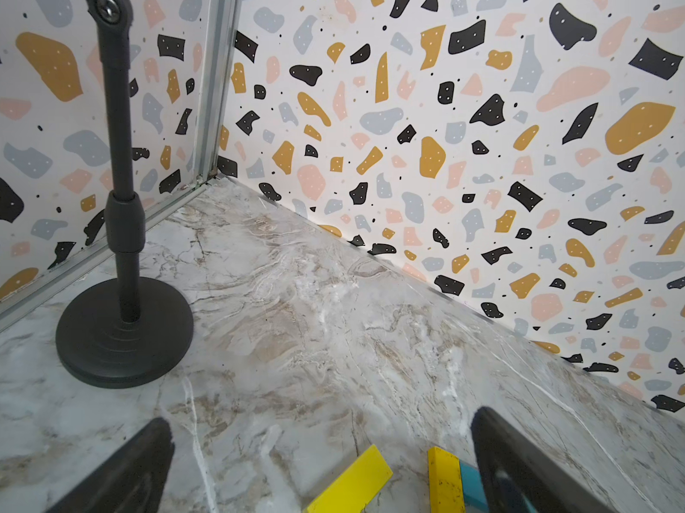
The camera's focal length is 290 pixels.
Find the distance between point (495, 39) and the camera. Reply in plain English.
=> In camera coordinates, point (495, 39) has a depth of 16.0 in.
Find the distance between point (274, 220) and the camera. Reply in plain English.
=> In camera coordinates, point (274, 220) has a depth of 19.7 in.
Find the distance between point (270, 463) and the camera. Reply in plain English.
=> In camera coordinates, point (270, 463) has a depth of 9.7 in.
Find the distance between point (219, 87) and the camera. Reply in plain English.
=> In camera coordinates, point (219, 87) has a depth of 18.2 in.
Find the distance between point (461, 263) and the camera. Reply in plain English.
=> In camera coordinates, point (461, 263) has a depth of 22.7 in.
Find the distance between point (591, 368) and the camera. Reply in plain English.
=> In camera coordinates, point (591, 368) has a depth of 25.4 in.
